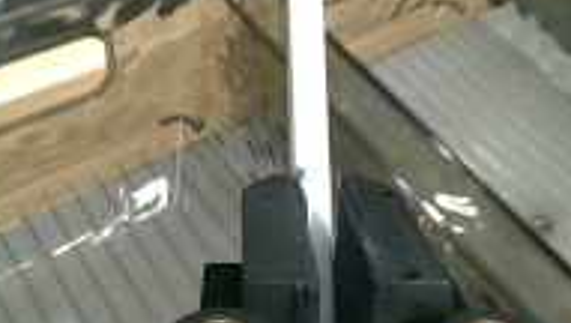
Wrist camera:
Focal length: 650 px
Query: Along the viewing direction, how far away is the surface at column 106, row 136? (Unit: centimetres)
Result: Estimated at 25.3 centimeters.
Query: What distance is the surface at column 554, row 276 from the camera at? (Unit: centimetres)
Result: 17.0 centimeters.
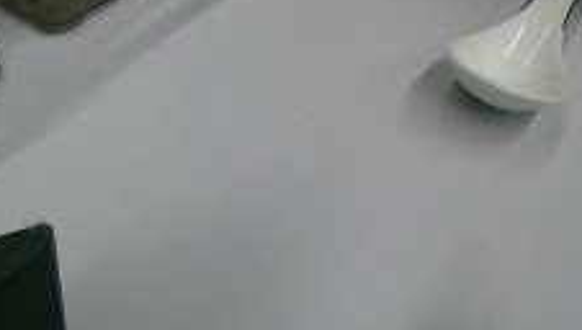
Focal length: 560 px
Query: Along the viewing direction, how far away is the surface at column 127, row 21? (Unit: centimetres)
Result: Estimated at 22.2 centimeters.
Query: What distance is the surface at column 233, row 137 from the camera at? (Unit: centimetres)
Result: 18.8 centimeters.
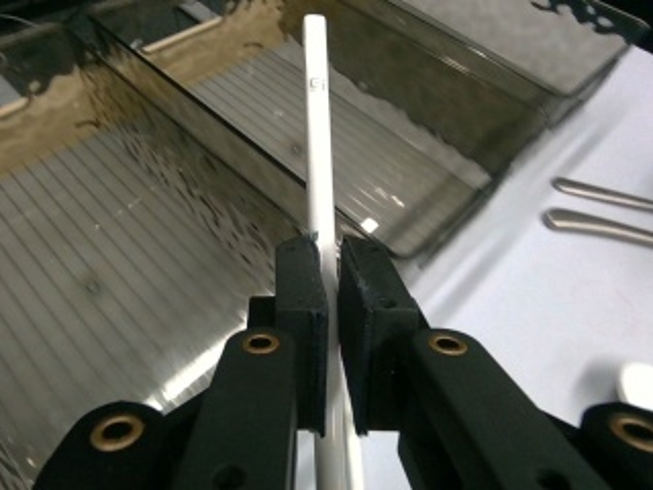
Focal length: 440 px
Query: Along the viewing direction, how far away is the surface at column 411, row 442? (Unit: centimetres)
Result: Estimated at 7.5 centimeters.
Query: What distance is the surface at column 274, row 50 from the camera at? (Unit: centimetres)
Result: 40.0 centimeters.
